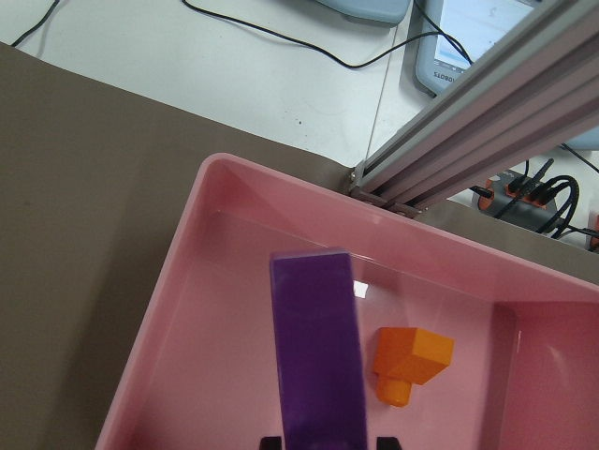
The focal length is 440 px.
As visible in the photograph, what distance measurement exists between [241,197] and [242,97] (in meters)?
0.226

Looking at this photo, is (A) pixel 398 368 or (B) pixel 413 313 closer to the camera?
(A) pixel 398 368

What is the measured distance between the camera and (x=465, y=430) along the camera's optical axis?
373mm

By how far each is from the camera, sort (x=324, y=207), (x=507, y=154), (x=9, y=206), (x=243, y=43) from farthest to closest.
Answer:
(x=243, y=43)
(x=9, y=206)
(x=324, y=207)
(x=507, y=154)

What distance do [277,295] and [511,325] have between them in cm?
34.0

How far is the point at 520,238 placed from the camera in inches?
16.91

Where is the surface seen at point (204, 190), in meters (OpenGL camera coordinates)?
(-0.062, 0.024, -0.285)

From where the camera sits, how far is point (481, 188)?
0.526 metres

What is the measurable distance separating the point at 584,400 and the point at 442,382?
0.105 metres

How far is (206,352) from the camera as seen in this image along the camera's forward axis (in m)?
0.336

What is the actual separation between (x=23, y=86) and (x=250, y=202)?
20.9 centimetres

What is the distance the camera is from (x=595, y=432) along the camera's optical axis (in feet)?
1.000

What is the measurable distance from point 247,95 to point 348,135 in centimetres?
13.0

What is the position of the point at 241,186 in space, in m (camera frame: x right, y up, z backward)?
(-0.041, 0.029, -0.304)

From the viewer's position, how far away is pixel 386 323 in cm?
37.6

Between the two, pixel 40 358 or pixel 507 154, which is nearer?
pixel 507 154

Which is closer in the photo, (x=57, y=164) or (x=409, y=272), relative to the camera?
(x=57, y=164)

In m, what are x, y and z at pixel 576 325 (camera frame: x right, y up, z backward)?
(0.222, -0.079, -0.349)

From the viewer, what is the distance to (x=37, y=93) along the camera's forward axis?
1.152 feet

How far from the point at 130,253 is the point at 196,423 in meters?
0.138

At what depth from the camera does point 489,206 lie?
20.81 inches

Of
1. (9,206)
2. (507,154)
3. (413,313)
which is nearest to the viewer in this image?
(507,154)

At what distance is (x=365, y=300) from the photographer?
37.6 centimetres
